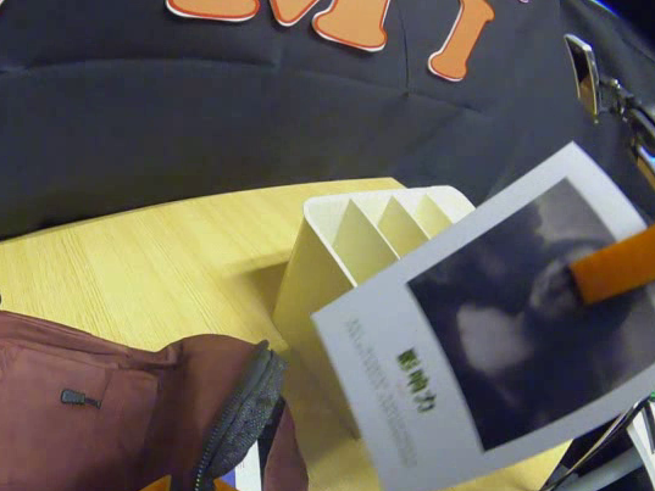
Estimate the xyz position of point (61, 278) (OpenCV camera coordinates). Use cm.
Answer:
(-36.8, 3.9, 44.9)

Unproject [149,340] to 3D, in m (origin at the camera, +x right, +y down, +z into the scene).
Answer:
(-0.214, 0.129, 0.419)

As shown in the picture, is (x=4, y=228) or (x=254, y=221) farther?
(x=254, y=221)

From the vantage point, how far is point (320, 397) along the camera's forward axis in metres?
0.440

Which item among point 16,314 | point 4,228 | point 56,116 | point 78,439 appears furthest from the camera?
point 4,228

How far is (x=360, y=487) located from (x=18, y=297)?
525 millimetres

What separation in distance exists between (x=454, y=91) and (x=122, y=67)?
73.1 cm

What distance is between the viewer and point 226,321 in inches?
19.26

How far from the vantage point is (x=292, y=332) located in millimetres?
485

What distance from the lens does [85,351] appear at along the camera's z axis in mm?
294

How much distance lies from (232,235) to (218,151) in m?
0.165

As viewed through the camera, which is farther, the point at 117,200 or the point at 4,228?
the point at 117,200

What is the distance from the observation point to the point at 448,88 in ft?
2.664

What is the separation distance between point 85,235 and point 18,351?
0.328 m

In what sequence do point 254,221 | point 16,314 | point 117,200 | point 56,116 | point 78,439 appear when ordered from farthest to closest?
point 254,221, point 117,200, point 56,116, point 16,314, point 78,439

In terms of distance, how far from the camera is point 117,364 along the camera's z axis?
303 millimetres

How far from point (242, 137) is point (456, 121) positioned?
24.60 inches

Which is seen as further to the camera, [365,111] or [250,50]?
[365,111]

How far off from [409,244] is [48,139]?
50.1 centimetres

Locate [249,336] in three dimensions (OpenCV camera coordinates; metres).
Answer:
(-0.100, 0.134, 0.482)

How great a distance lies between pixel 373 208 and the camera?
1.748ft

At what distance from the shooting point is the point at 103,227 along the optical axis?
0.564m

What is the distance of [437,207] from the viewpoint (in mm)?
581
